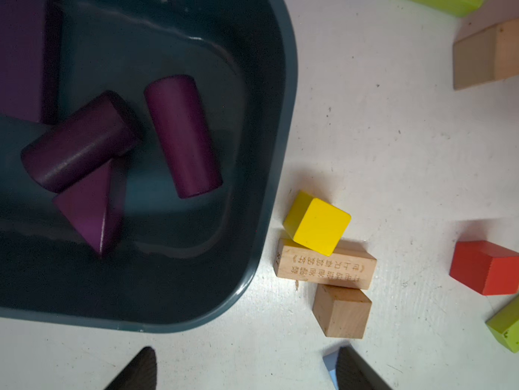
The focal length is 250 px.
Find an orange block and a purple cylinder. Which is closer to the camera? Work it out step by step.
Orange block: pixel (487, 267), depth: about 18.4 cm
Purple cylinder: pixel (171, 94), depth: about 13.5 cm
Compare the depths: 13.5 < 18.4
Closer to the camera: purple cylinder
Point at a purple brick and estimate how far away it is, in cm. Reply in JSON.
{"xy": [21, 24], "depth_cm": 13.1}
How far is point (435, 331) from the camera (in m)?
0.230
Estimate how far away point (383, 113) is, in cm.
17.7
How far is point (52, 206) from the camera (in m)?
0.170
